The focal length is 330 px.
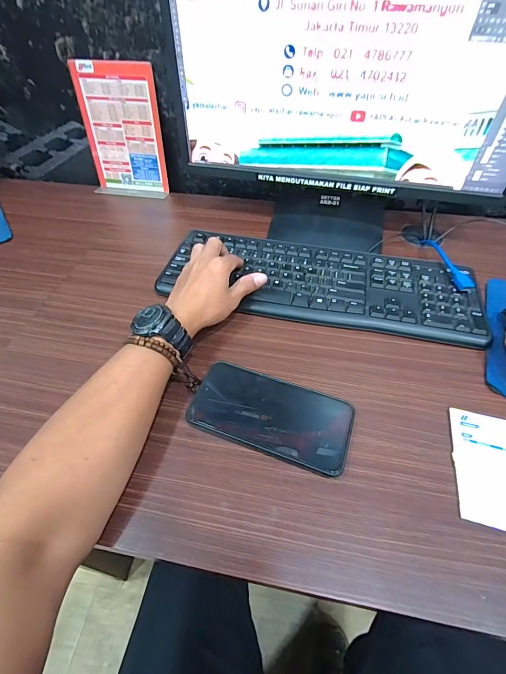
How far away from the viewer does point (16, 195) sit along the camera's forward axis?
67.9 cm

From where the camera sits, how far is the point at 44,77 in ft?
1.909

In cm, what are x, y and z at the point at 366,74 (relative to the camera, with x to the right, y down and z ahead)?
(14.4, -33.4, 41.5)

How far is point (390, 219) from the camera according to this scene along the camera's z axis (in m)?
0.600

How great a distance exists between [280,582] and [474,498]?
0.614 feet

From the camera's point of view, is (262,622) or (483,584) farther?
(262,622)

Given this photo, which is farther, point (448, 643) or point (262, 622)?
point (262, 622)

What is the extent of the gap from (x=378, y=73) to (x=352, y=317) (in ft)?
1.013

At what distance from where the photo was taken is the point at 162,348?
333 mm

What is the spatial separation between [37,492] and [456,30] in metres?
0.611

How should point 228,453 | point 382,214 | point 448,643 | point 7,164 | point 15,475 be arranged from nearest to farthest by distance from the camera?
point 15,475
point 228,453
point 448,643
point 382,214
point 7,164

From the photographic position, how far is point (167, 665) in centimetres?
42.6

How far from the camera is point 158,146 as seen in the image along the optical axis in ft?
2.049

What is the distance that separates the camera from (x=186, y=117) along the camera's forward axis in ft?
1.639

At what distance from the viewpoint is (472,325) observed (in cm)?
41.4

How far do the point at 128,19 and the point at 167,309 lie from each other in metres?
0.504

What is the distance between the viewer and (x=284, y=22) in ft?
1.298

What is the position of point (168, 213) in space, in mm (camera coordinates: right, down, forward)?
(-165, -241, 640)

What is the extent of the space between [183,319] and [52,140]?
597mm

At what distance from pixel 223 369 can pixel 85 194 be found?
559 mm

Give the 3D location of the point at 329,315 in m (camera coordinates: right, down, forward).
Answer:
(0.099, -0.029, 0.437)

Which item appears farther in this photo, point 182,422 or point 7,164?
point 7,164

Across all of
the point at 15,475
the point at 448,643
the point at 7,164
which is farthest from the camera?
the point at 7,164
